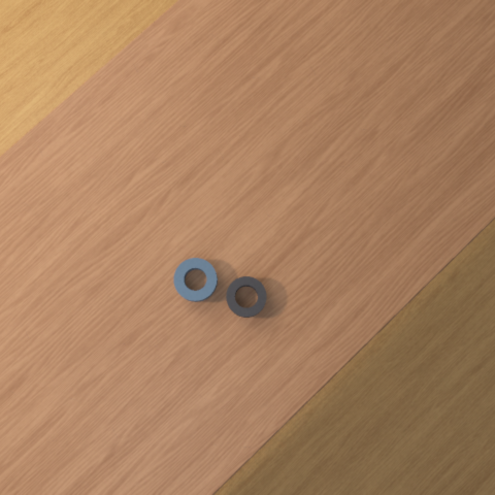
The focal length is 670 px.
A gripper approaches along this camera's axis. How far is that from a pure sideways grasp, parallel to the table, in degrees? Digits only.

81

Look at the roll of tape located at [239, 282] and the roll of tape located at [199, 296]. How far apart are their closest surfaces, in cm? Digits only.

1.7

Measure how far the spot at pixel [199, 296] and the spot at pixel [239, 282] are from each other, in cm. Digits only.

5.9

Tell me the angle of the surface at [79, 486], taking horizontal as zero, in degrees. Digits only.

0

